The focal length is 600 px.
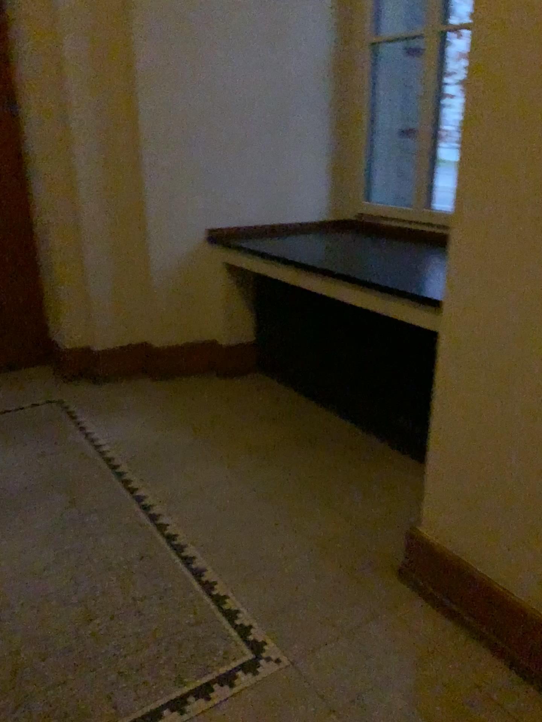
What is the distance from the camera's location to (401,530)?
7.99ft

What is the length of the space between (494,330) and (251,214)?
2.50 m

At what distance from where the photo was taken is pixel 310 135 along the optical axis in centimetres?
389

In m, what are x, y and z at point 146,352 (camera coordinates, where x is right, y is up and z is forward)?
(-0.81, 0.00, 3.96)

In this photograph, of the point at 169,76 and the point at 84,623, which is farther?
the point at 169,76

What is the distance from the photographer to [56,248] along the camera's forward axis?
3850 mm

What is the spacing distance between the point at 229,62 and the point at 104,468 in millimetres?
2408

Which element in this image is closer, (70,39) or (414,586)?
(414,586)

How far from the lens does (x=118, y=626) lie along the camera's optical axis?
6.38 ft

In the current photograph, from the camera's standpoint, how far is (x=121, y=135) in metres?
3.54

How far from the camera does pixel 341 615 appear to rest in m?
2.00

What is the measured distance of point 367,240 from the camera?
4098mm

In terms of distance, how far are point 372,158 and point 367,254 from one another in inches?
25.7

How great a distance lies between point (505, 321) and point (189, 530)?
1.48 m

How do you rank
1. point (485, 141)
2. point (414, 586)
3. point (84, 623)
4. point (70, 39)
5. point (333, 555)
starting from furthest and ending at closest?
point (70, 39) > point (333, 555) > point (414, 586) > point (84, 623) > point (485, 141)

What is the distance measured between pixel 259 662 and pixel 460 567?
69 centimetres

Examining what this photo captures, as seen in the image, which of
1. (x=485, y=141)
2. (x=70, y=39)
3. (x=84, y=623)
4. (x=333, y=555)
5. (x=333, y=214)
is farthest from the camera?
(x=333, y=214)

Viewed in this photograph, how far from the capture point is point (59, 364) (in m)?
4.06

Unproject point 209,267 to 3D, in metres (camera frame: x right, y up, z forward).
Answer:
(-0.39, 0.55, 3.89)

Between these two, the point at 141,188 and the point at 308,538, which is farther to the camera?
the point at 141,188

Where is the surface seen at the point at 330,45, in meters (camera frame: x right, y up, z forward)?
(0.38, 1.92, 3.76)

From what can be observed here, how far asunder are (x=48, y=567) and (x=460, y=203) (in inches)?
74.1

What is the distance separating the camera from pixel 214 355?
158 inches
